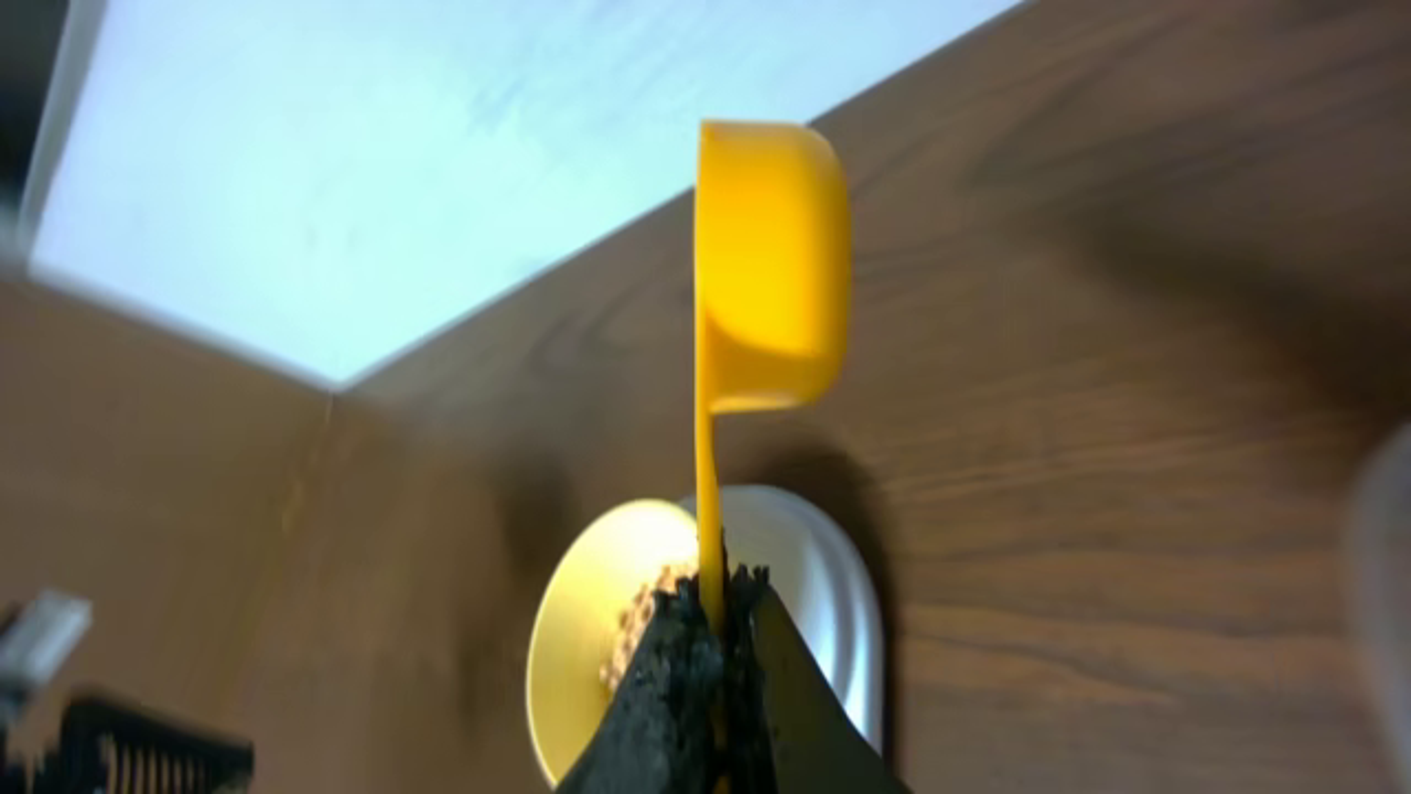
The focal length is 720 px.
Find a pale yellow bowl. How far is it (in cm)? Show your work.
Pixel: (640, 539)
Edges: (529, 729), (660, 502)
Span in the image = √((660 − 529)² + (729 − 502)²) = 262 px
Physical span ≈ 11.4 cm
Depth = focal length × physical span / span in the image = 720 × 11.4 / 262 = 31.3 cm
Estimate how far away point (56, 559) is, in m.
0.756
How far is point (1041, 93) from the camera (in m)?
0.355
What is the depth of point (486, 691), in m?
0.480
